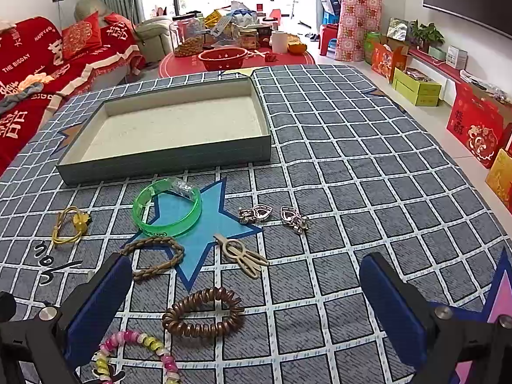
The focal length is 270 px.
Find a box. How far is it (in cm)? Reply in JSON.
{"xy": [168, 160], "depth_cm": 31.5}
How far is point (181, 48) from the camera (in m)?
1.200
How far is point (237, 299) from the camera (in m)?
0.186
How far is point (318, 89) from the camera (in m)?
0.497
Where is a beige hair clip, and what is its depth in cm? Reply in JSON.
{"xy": [242, 251], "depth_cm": 23.0}
